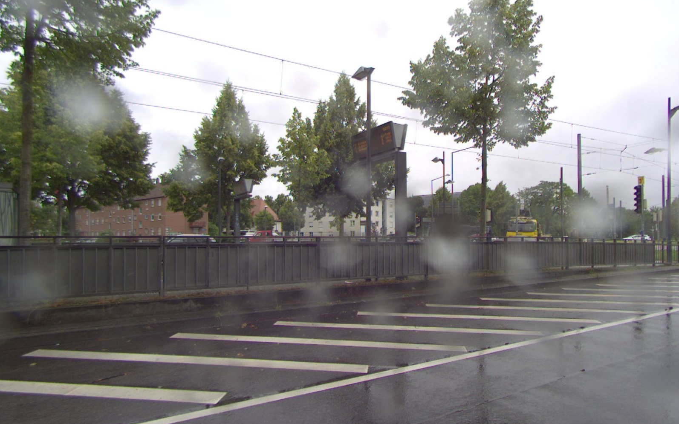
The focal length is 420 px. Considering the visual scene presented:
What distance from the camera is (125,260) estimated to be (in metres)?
6.44

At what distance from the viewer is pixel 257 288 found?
24.7 feet

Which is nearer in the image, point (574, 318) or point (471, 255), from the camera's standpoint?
point (574, 318)

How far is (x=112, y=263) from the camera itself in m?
6.34

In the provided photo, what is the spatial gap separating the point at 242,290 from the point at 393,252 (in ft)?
11.6

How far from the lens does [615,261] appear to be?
14.2m

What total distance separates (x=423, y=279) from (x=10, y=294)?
24.2 feet

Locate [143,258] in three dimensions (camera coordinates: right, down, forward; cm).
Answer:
(-307, 69, 656)

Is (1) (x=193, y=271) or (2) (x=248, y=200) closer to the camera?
(1) (x=193, y=271)

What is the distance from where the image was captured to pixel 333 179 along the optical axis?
3529cm

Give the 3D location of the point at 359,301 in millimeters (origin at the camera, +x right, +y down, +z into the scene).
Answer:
(391, 1649, 7939)

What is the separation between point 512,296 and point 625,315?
226cm

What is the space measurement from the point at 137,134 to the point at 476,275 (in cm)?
2424

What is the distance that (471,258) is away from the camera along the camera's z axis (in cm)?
1049

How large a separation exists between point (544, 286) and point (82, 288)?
10198mm

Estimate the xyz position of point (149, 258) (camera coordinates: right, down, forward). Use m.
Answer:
(-2.99, 0.70, 6.61)

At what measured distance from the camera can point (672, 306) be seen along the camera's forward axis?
317 inches

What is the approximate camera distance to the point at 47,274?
19.5ft

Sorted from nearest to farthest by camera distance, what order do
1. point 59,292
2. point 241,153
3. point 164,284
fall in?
point 59,292
point 164,284
point 241,153

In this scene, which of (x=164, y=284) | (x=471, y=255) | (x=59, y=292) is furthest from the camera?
(x=471, y=255)

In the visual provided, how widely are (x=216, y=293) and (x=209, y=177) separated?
75.3ft

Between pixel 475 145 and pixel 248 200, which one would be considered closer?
pixel 475 145

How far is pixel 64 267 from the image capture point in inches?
238
